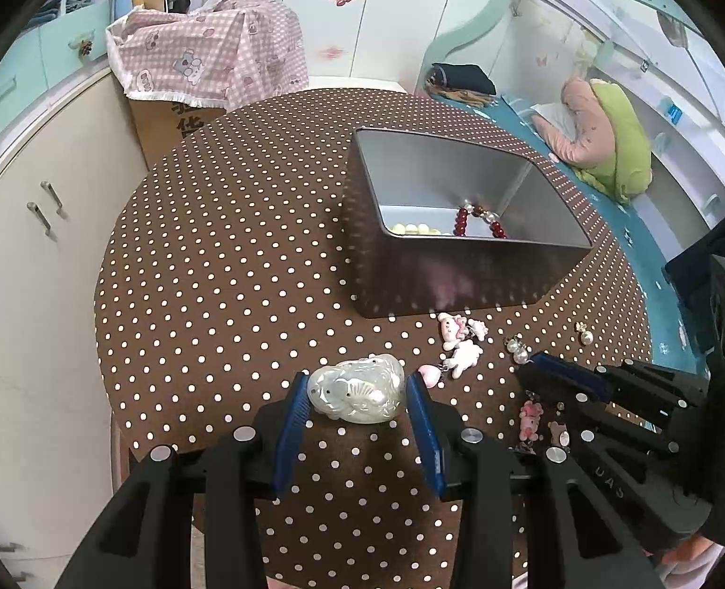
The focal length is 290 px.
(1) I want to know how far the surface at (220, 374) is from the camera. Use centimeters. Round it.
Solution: Approximately 14cm.
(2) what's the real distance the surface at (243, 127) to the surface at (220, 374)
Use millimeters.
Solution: Approximately 274mm.
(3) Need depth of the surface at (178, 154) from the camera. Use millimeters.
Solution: Approximately 235mm.
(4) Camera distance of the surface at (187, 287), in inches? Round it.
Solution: Approximately 6in.
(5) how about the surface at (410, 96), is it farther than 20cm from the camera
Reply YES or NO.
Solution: YES.
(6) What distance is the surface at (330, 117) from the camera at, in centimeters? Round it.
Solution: Approximately 30cm.
